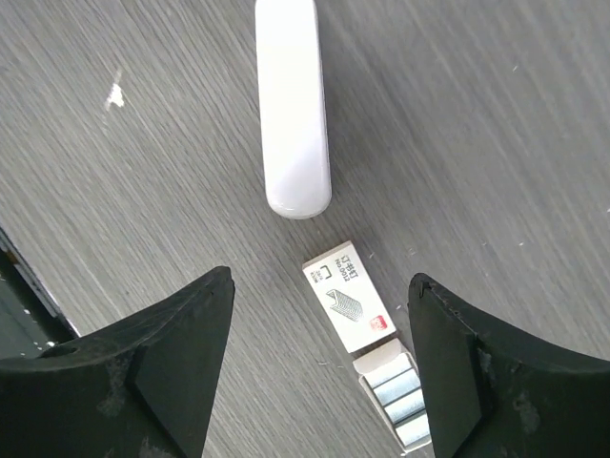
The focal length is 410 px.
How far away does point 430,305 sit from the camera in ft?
0.366

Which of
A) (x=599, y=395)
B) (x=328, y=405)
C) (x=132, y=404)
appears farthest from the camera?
(x=328, y=405)

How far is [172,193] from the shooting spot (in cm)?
23.6

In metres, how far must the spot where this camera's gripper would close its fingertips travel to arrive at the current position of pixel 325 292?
0.076

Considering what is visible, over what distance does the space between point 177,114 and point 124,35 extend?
0.050 m

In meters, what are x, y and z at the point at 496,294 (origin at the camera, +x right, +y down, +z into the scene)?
(0.111, 0.038, 0.233)

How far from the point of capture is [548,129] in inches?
8.59

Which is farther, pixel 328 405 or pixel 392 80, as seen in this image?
pixel 328 405

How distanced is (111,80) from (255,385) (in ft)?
0.630

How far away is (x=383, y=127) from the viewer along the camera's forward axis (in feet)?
0.734

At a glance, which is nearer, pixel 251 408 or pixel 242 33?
pixel 242 33

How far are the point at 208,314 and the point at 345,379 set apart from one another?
152 mm

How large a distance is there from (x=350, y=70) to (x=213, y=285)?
150mm

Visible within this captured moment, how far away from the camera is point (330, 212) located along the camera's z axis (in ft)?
0.760

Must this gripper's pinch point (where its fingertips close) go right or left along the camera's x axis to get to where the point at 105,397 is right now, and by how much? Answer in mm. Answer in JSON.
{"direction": "left", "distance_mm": 36}

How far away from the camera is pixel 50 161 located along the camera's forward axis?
0.779 feet

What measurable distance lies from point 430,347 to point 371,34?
0.172 meters

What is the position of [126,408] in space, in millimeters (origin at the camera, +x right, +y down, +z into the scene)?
(-31, 31, 72)

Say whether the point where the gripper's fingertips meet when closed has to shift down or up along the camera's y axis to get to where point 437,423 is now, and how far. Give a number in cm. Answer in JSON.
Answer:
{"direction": "down", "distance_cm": 3.4}

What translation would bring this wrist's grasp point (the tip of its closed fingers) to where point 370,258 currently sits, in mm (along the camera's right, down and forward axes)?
(32, -1, 85)

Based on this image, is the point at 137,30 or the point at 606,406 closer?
the point at 606,406

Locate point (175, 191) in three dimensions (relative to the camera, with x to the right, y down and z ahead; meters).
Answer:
(-0.072, -0.021, 0.236)

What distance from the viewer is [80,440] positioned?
63 mm

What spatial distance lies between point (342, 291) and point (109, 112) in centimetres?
16.1

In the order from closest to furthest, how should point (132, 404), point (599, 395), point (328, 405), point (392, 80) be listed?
1. point (599, 395)
2. point (132, 404)
3. point (392, 80)
4. point (328, 405)

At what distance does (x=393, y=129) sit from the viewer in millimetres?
224

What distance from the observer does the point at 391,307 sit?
0.237 meters
